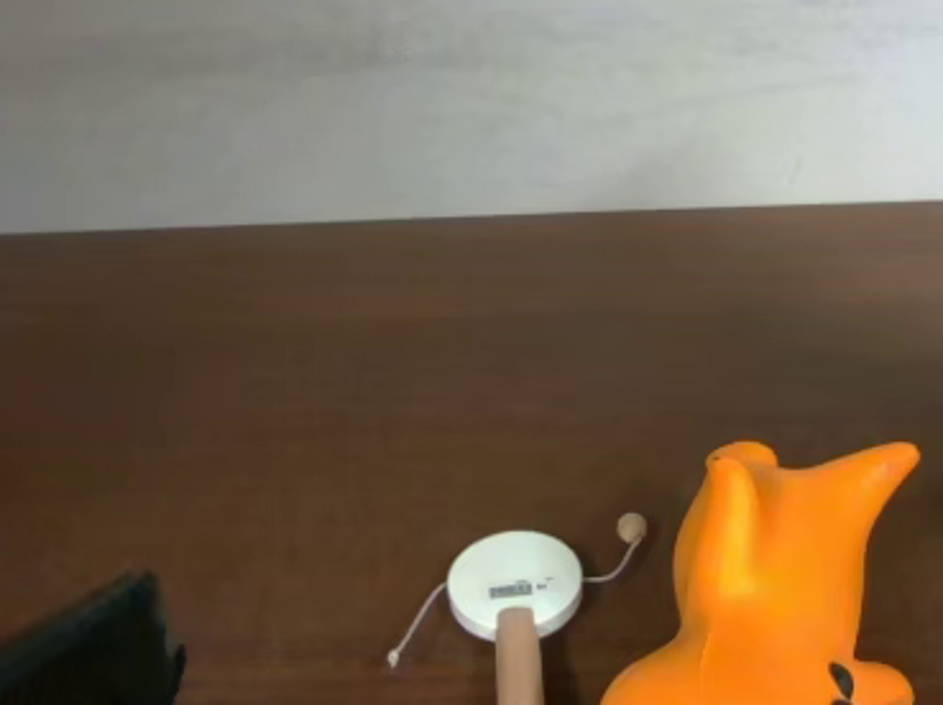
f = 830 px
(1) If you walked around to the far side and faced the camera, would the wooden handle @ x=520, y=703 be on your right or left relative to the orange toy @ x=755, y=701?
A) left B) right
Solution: B
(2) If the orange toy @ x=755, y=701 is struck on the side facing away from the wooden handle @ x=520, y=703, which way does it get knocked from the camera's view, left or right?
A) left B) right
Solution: A
